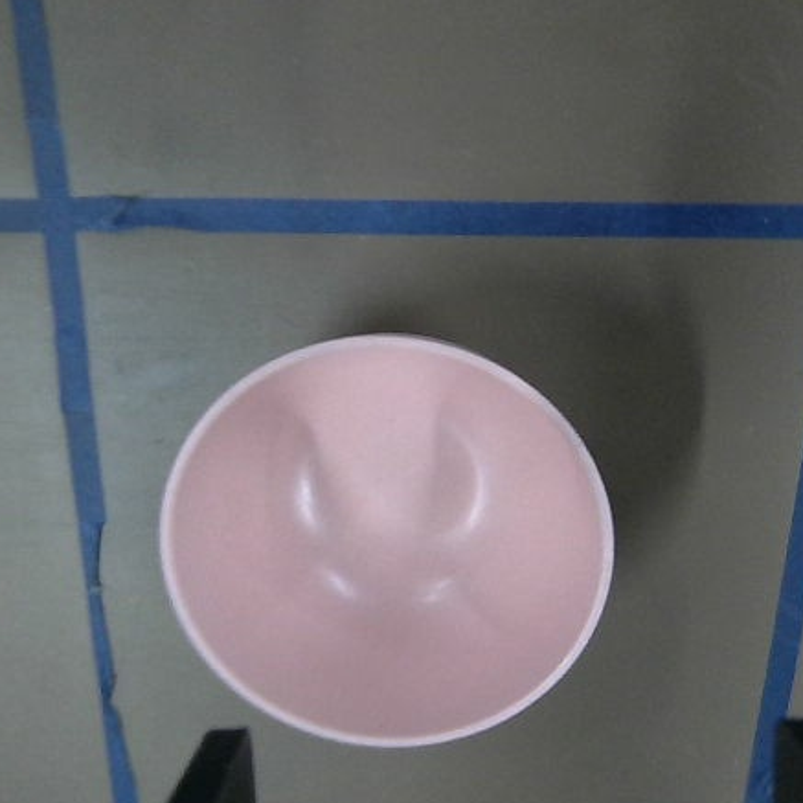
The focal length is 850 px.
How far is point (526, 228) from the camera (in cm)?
24.9
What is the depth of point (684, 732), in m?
0.304
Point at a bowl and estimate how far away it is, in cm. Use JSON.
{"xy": [386, 524], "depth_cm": 28.1}
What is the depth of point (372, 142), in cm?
24.3
